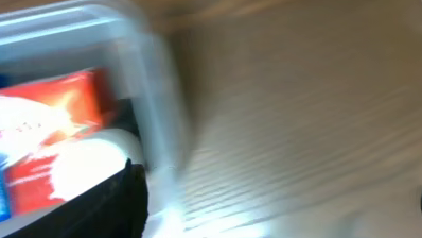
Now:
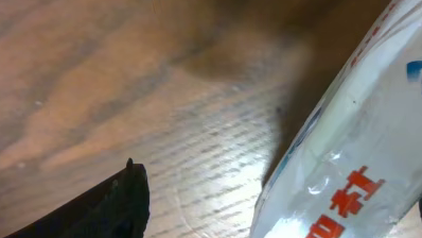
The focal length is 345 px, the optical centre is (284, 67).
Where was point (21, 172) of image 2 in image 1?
[215, 20]
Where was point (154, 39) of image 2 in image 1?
out of view
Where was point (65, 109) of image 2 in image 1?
out of view
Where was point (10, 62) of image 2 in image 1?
out of view
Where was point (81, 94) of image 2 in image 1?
out of view
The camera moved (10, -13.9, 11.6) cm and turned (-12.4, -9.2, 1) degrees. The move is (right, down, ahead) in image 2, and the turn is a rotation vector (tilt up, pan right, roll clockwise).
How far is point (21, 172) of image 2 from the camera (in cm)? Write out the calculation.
Match in image 1: (215, 20)
Lens distortion: small
With the camera's turn undone = (215, 20) rotated by (12.4, 9.2, -1) degrees = (268, -57)
Parallax in x = 268 − 21 = 247 px
Pixels from centre = 268 − 284 = -16 px
Depth = (focal length × move right − pixels from centre × move ahead) ÷ parallax = (345 × 10 − (-16) × 11.6) ÷ 247 = (3450 − (-185.6)) ÷ 247 = 3635.6 ÷ 247 = 14.7 cm
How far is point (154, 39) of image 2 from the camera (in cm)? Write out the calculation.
Match in image 1: out of view, so can't triangulate
Depth ≈ 12.7 cm
